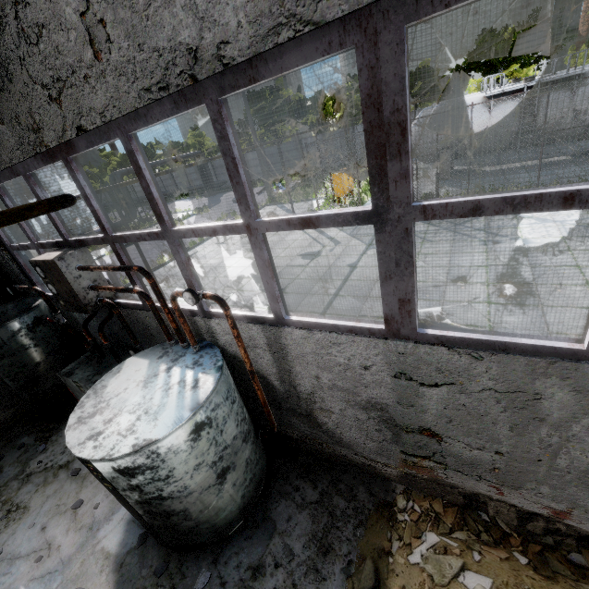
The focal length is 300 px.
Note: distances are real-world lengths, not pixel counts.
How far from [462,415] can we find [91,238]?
5.49m

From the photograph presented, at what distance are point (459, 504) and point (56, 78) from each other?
22.3ft

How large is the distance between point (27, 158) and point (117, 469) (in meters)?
4.31

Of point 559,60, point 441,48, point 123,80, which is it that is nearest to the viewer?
point 123,80

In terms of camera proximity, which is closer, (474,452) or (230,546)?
(474,452)

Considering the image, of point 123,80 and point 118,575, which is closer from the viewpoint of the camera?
point 123,80

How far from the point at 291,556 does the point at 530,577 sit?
2.54 meters

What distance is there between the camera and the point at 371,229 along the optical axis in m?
13.7

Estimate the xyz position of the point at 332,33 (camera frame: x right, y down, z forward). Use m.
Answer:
(0.24, -1.66, 1.89)

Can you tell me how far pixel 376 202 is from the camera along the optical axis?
232 cm

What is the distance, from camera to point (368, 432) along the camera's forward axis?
3858 millimetres

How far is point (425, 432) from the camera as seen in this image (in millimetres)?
3367

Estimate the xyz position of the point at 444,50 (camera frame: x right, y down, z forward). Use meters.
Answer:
(35.44, -57.74, 70.15)

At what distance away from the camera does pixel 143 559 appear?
13.4 feet

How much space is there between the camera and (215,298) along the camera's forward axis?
11.4 ft

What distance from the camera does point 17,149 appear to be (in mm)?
4123

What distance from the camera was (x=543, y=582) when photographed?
2.87m

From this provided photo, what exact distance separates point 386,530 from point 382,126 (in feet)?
14.8

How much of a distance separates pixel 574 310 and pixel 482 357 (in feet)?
19.3

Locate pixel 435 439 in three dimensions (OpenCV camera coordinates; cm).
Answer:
(160, 165, 336)

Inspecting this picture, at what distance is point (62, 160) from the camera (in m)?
3.86

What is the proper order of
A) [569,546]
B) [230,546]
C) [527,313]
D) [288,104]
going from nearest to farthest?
[569,546]
[230,546]
[527,313]
[288,104]

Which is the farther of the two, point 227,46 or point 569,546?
point 569,546
